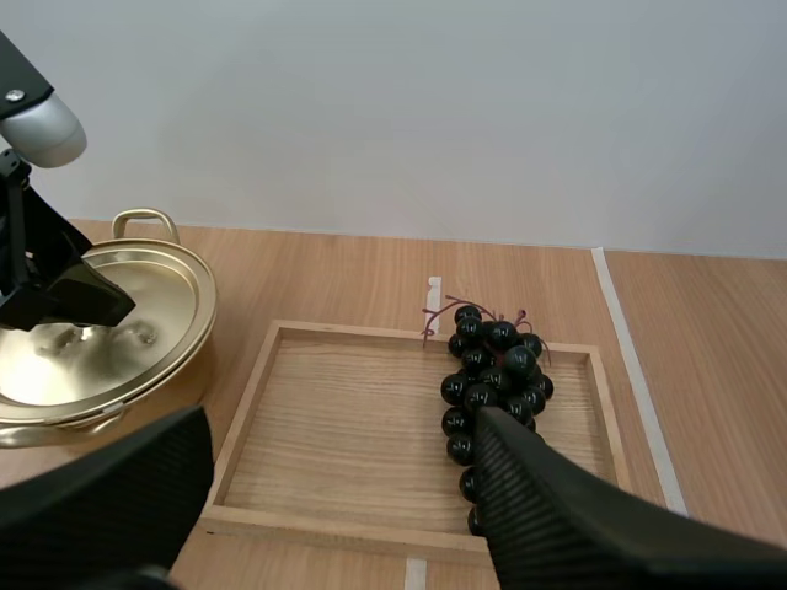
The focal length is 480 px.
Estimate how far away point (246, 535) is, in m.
0.292
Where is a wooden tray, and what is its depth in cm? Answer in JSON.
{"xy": [332, 460], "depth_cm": 32.1}
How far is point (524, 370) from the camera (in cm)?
30.7
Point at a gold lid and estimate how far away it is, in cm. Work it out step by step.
Pixel: (64, 371)
Endpoints: (13, 423), (189, 251)
Span in the image = √((189 − 13)² + (423 − 251)²) = 246 px
True span ≈ 16.3 cm
Distance from the camera = focal length × true span / span in the image = 480 × 16.3 / 246 = 31.8 cm
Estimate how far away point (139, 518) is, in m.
0.086
